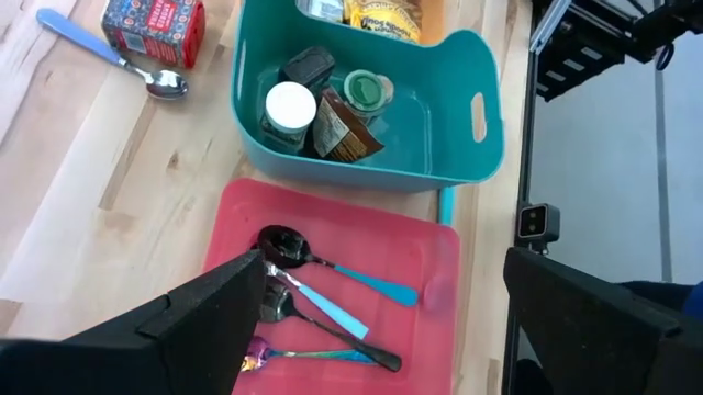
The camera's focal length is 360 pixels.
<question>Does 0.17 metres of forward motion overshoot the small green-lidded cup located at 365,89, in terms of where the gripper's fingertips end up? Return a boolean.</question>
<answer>false</answer>
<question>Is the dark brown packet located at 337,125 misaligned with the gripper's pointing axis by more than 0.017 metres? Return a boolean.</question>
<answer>true</answer>
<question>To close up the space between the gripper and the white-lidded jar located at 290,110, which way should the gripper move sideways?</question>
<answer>left</answer>
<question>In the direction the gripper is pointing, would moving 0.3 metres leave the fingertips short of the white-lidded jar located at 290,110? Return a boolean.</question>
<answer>false</answer>
